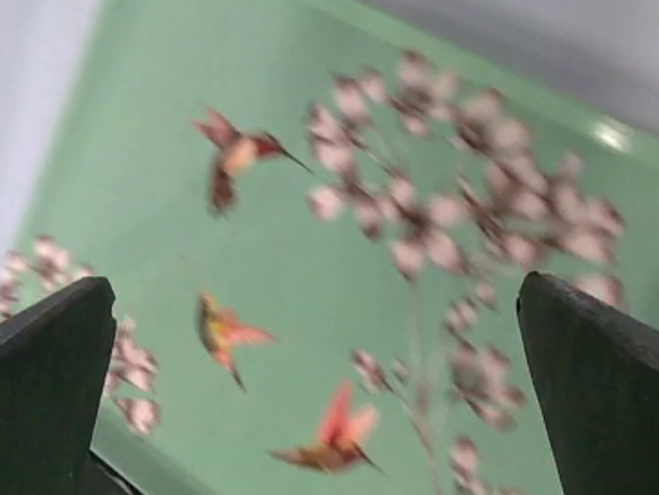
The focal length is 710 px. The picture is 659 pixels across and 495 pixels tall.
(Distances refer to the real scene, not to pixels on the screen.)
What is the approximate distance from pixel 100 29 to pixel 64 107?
6.2 centimetres

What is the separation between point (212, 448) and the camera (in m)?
0.42

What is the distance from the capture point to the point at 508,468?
0.35 meters

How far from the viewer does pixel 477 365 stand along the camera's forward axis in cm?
35.0

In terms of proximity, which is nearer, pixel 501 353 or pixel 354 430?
pixel 501 353

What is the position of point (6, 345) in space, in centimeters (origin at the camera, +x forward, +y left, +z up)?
(10.2, 4.7, -1.4)

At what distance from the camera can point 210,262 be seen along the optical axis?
1.335 ft

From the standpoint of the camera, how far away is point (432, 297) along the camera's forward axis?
1.167 ft

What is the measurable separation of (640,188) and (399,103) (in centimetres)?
11.9

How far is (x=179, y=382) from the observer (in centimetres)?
42.5

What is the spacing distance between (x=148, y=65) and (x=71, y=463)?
1.072 ft

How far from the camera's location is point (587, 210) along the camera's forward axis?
1.057ft

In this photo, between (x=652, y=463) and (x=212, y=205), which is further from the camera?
(x=212, y=205)

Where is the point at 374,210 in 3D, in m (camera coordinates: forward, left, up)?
(0.363, -0.023, 0.019)

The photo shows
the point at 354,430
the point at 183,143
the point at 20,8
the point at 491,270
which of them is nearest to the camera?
the point at 491,270

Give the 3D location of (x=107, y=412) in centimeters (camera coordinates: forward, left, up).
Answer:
(45.1, 14.1, -10.5)

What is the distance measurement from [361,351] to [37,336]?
0.901 ft

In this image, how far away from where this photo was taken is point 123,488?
0.46 m

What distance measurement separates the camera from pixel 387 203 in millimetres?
360

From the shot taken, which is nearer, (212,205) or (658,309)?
(658,309)

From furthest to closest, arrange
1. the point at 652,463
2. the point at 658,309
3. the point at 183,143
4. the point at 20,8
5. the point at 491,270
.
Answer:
the point at 20,8
the point at 183,143
the point at 491,270
the point at 658,309
the point at 652,463

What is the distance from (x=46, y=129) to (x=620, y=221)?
350 mm

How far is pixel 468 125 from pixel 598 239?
8.0 centimetres
